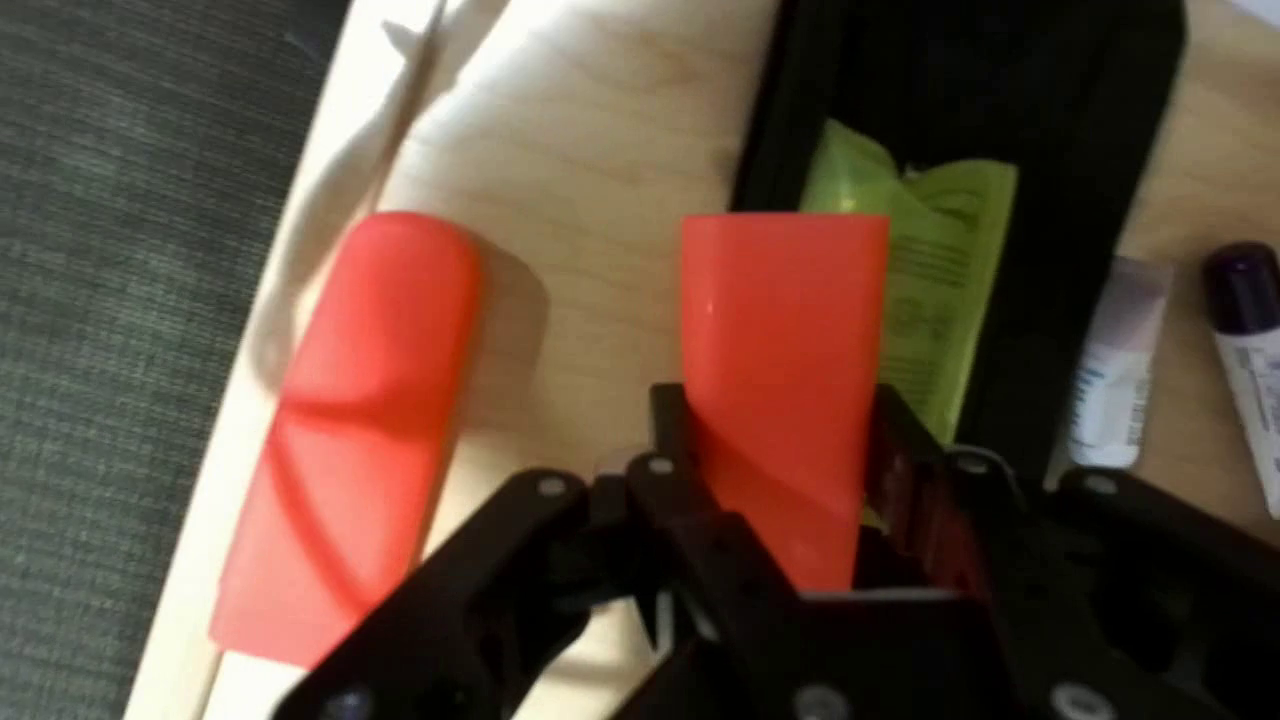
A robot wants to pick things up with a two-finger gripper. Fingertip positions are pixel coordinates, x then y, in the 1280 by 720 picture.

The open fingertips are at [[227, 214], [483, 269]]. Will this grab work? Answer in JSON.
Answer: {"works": false, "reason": "off_balance"}

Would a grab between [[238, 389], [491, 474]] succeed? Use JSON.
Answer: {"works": true}

